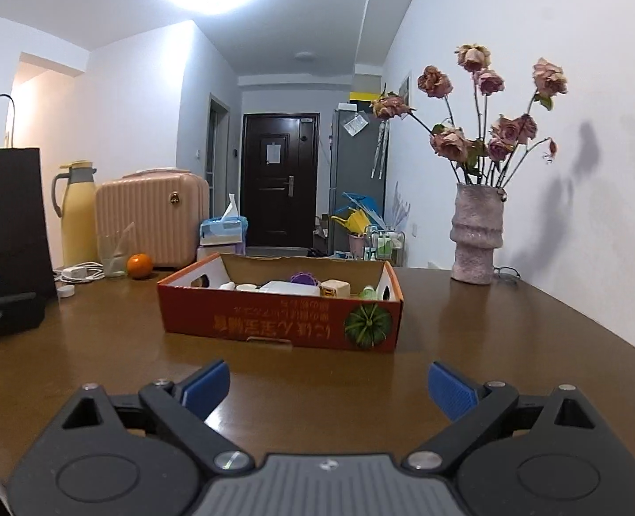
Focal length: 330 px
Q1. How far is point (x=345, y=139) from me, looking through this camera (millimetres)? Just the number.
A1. 3118

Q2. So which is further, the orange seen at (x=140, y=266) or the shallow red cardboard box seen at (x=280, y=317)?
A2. orange

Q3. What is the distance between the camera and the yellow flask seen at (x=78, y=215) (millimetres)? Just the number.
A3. 729

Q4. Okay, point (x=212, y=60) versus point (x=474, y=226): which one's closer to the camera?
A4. point (x=474, y=226)

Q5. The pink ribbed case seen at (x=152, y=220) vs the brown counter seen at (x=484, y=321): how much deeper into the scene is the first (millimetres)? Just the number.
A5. 229

